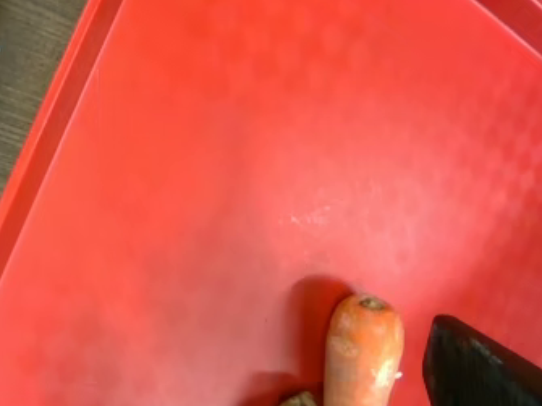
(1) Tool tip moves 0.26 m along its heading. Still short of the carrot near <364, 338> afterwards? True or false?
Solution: false
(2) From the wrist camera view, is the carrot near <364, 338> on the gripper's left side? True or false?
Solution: false
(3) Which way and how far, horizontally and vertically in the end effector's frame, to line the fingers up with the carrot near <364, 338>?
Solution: right: 0.075 m and down: 0.109 m
